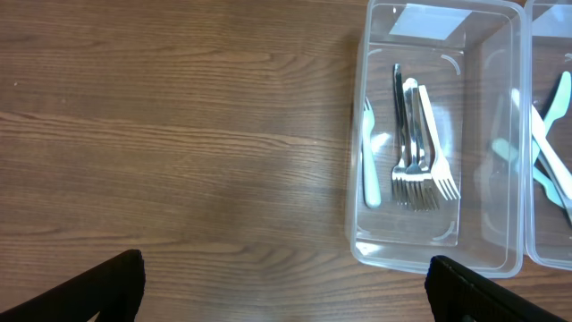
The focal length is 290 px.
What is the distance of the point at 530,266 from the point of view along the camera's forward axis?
40.4cm

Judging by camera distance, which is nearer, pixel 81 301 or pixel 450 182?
pixel 81 301

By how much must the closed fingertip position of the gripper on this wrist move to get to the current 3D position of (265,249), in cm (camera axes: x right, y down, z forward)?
(-2.9, 8.9, 31.2)

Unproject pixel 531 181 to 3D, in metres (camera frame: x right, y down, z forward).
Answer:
(0.269, 0.021, 0.317)

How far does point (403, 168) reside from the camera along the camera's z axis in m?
0.410

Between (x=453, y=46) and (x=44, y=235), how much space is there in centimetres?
65.4

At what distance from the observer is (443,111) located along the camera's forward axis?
42.4 cm

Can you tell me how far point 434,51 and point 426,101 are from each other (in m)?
0.081

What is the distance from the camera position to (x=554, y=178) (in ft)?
1.319

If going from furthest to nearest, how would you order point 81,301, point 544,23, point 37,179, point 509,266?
point 37,179 → point 544,23 → point 509,266 → point 81,301

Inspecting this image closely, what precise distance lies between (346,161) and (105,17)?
1.408ft

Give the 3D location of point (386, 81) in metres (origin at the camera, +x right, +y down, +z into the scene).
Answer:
(0.146, -0.119, 0.429)

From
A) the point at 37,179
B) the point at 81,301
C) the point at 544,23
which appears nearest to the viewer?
the point at 81,301

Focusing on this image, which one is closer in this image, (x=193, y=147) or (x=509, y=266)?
(x=509, y=266)

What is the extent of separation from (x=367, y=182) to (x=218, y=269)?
24.1 centimetres

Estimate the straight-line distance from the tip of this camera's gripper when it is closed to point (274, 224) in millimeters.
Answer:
321

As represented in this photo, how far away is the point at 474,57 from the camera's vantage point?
1.398 feet

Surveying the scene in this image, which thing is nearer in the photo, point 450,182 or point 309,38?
point 450,182

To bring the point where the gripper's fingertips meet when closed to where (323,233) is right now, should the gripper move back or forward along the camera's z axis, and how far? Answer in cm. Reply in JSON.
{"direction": "forward", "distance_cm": 31.4}

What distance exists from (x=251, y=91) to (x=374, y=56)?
190 mm

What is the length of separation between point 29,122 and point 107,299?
0.498 meters

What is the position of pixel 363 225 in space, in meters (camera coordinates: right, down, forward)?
(0.107, 0.089, 0.408)

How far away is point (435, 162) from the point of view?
40.8 cm

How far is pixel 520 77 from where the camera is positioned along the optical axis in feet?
1.086

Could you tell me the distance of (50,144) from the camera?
42.5 centimetres

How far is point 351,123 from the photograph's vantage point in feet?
1.393

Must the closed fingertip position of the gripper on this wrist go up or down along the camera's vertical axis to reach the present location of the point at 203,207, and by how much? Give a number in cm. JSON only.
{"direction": "down", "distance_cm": 3.2}
